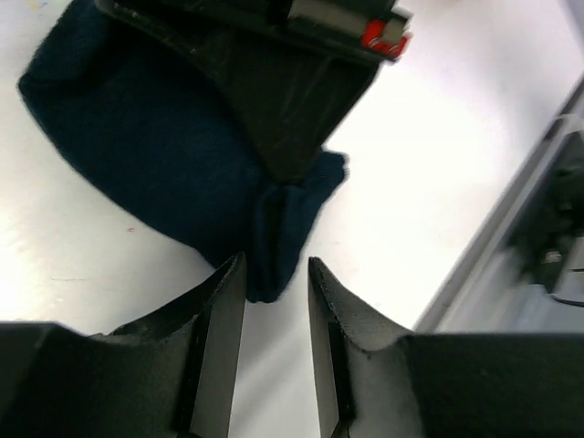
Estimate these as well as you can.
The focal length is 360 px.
Quick one: pixel (x=522, y=320) or the bunched navy sock at (x=155, y=155), which is farther out from the camera?

It would be pixel (x=522, y=320).

What's the camera depth reading for pixel (x=543, y=100)? Give it in centimeters.

Somewhere near 38.6 centimeters.

Give me the depth of pixel (x=553, y=114). Give it in centimeters.

Pixel (x=553, y=114) sits about 39.4 centimeters away.

